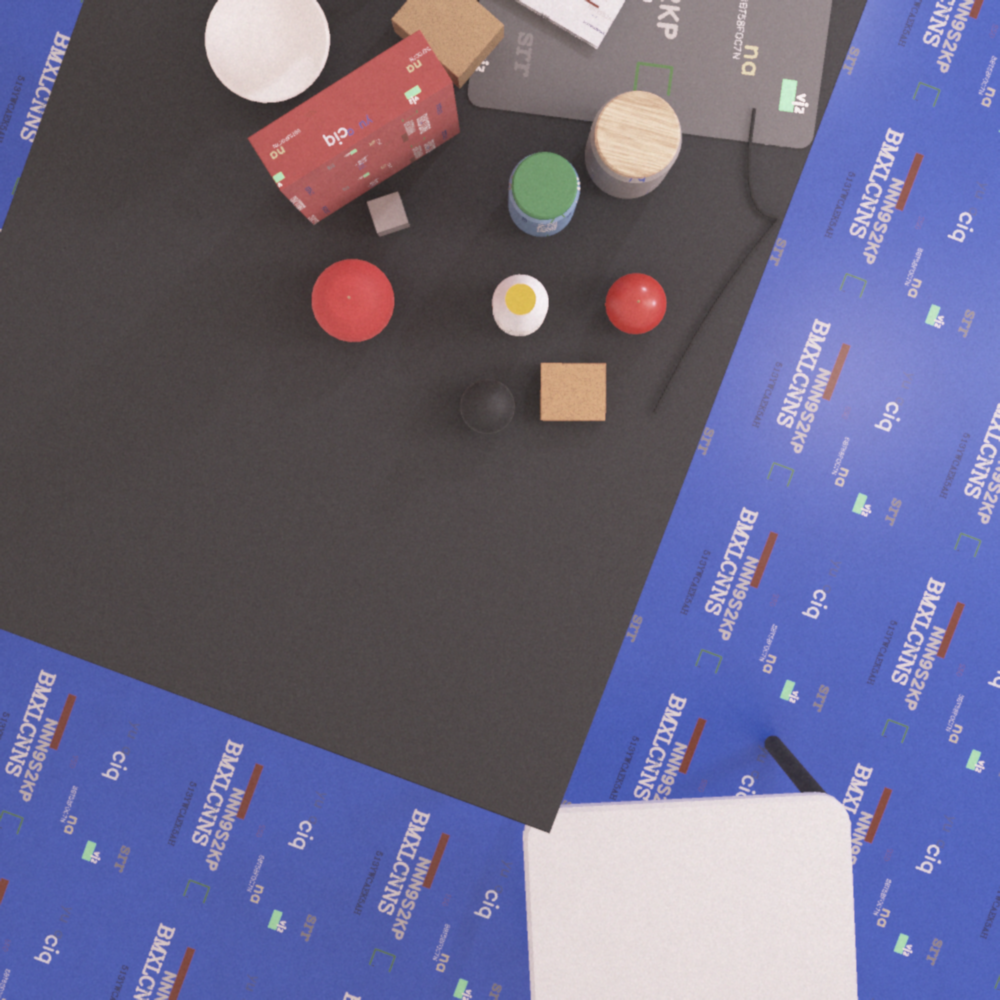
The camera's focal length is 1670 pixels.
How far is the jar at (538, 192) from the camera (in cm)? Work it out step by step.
Real size ≈ 6.6 cm
Endpoints: (509, 185), (576, 202)
Size in the image = √((576 − 509)² + (202 − 185)²) = 69 px
Depth = focal length × real size ÷ size in the image = 1670 × 6.6 ÷ 69 = 159.7 cm
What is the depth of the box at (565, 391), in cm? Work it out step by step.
Real size ≈ 6.6 cm
Endpoints: (540, 391), (604, 391)
Size in the image = 604 − 540 = 64 px
Depth = focal length × real size ÷ size in the image = 1670 × 6.6 ÷ 64 = 172.2 cm
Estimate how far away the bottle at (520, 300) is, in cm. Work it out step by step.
Real size ≈ 5.9 cm
Endpoints: (520, 275), (520, 335)
Size in the image = 335 − 275 = 60 px
Depth = focal length × real size ÷ size in the image = 1670 × 5.9 ÷ 60 = 164.2 cm
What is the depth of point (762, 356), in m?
2.67
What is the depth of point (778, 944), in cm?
224.8
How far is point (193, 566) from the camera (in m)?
1.77
